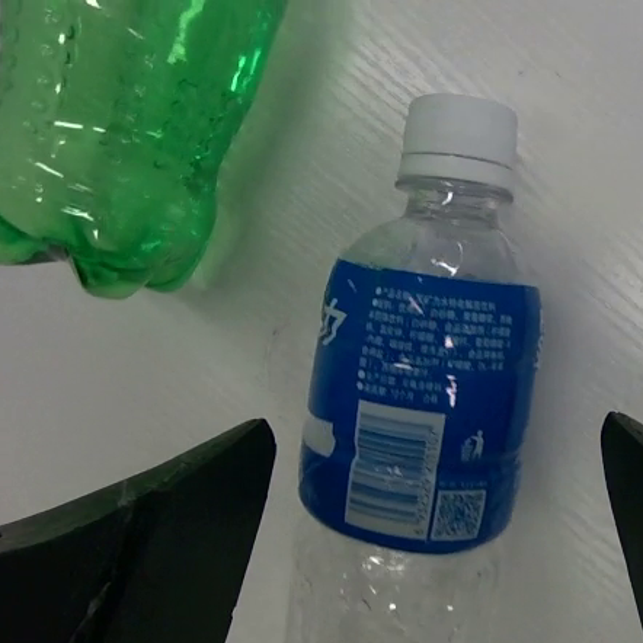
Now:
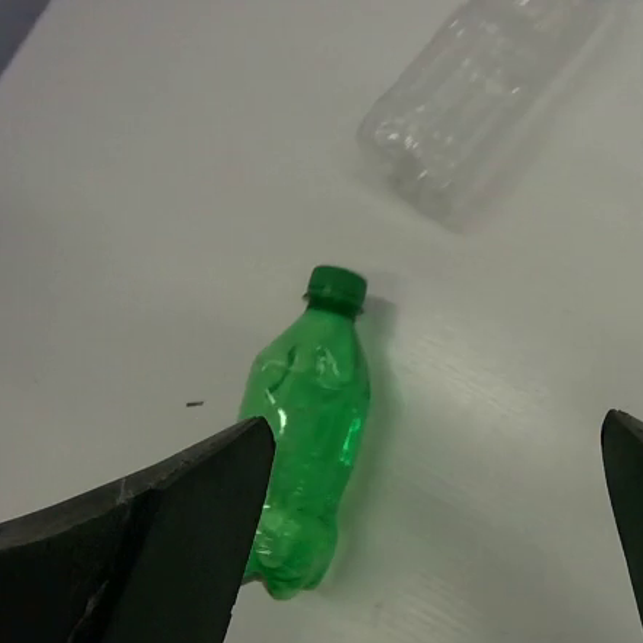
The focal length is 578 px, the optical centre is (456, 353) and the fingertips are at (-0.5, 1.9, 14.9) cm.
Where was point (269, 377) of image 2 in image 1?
out of view
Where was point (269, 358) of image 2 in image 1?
out of view
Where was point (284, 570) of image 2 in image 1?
[122, 257]
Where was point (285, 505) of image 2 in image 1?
[130, 156]
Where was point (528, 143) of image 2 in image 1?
out of view
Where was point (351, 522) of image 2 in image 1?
[243, 206]
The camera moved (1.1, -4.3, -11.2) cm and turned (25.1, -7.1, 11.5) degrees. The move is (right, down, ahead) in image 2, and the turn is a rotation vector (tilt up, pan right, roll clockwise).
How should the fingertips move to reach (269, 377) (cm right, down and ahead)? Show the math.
In image 1: out of view, so can't triangulate
Estimated depth ≈ 28.9 cm
Right of the camera = (x - centre x) * depth / focal length = (269 - 456) * 28.9 / 578 = -9.3 cm
Down from the camera = (y - centre y) * depth / focal length = (377 - 353) * 28.9 / 578 = 1.2 cm
From the fingertips = (right, down, depth) - fingertips = (-9.3, 1.2, 28.9) - (-0.5, 1.9, 14.9) = (-8.8, -0.7, 14.0) cm
Between the fingers? no
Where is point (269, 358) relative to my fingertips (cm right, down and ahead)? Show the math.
In image 1: out of view, so can't triangulate
Estimated depth ≈ 29.5 cm
Right of the camera = (x - centre x) * depth / focal length = (269 - 456) * 29.5 / 578 = -9.5 cm
Down from the camera = (y - centre y) * depth / focal length = (358 - 353) * 29.5 / 578 = 0.3 cm
From the fingertips = (right, down, depth) - fingertips = (-9.5, 0.3, 29.5) - (-0.5, 1.9, 14.9) = (-9.0, -1.6, 14.6) cm
Between the fingers? no
